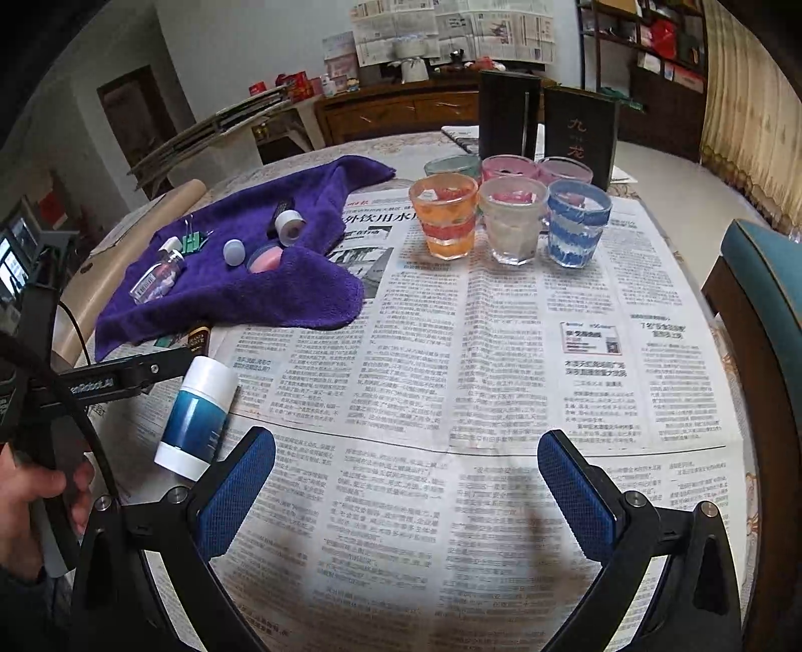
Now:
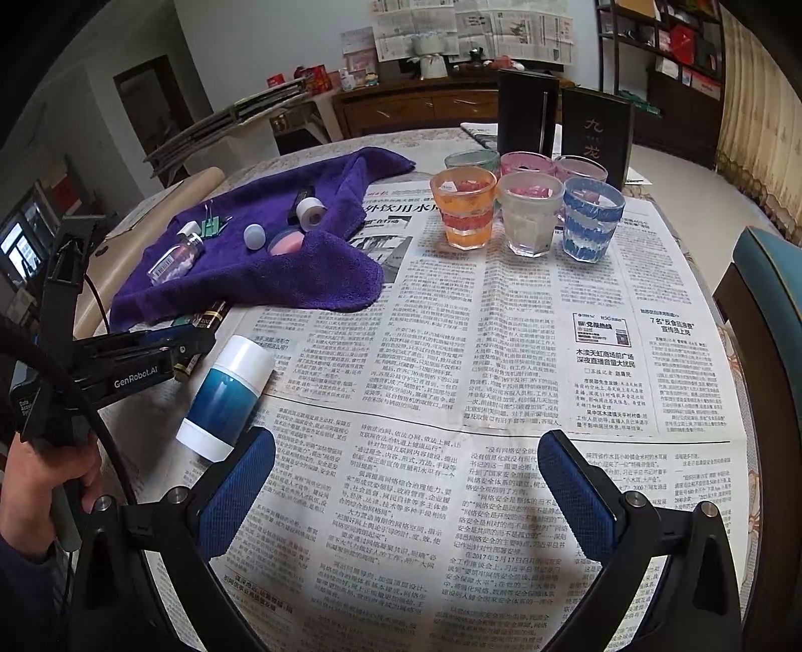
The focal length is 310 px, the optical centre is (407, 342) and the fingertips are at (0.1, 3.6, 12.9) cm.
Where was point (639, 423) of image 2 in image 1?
[632, 435]
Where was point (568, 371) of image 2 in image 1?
[557, 385]
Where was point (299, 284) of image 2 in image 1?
[280, 302]
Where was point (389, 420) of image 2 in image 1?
[373, 443]
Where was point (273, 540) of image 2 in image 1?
[262, 567]
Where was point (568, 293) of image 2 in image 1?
[555, 302]
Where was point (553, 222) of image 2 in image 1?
[537, 228]
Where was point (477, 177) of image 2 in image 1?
[458, 184]
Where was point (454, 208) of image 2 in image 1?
[435, 218]
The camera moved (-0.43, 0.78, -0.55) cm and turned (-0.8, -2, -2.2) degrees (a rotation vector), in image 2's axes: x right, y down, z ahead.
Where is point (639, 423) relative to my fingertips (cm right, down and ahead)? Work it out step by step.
Same point in image 1: (632, 435)
Lens distortion: too large to triangulate
Depth by eye ≈ 12.6 cm
Right of the camera ≈ 12.3 cm
Down from the camera ≈ 4.3 cm
From the fingertips = (right, down, depth) - fingertips = (12.3, 4.3, 12.6) - (0.1, 3.6, 12.9) = (12.2, 0.7, -0.3) cm
Between the fingers? no
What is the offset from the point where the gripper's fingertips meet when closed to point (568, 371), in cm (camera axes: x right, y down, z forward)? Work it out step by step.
Same point in image 1: (557, 385)
Lens distortion: too large to triangulate
Depth by eye ≈ 15.3 cm
Right of the camera ≈ 8.9 cm
Down from the camera ≈ 1.6 cm
From the fingertips = (right, down, depth) - fingertips = (8.9, 1.6, 15.3) - (0.1, 3.6, 12.9) = (8.8, -2.0, 2.4) cm
Between the fingers? no
